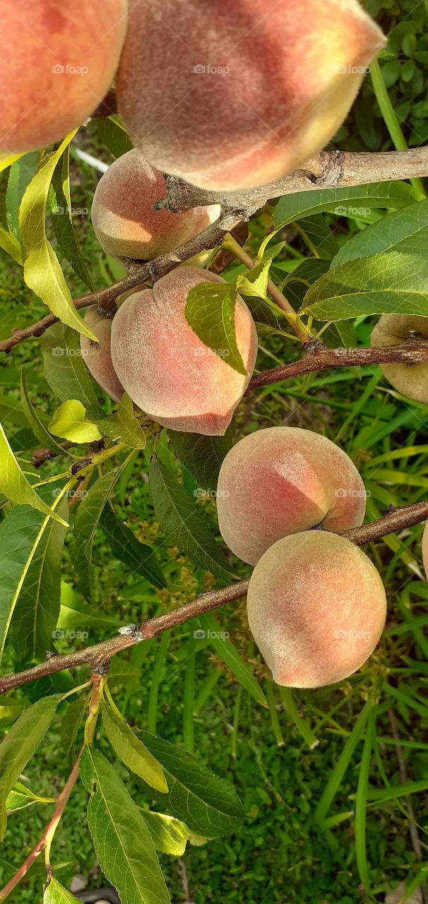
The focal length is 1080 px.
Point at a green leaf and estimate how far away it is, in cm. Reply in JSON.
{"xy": [42, 248], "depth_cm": 35.7}
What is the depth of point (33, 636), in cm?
58.5
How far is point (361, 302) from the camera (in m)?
0.45
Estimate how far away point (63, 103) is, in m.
0.28
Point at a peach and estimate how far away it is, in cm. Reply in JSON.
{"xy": [179, 357], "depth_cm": 45.1}
